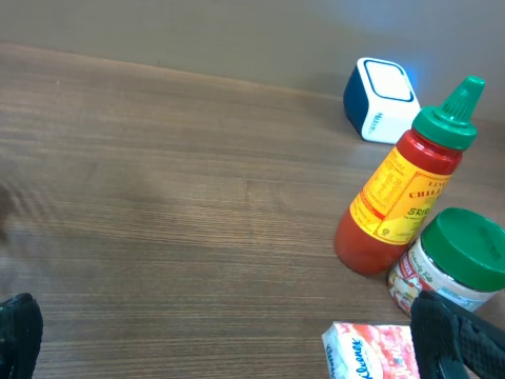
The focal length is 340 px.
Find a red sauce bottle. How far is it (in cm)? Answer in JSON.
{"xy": [391, 205], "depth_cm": 27.0}
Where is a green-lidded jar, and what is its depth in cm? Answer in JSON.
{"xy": [461, 262], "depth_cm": 24.2}
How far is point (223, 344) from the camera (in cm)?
24.7
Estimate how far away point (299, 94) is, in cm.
60.3
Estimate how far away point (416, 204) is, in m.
0.264
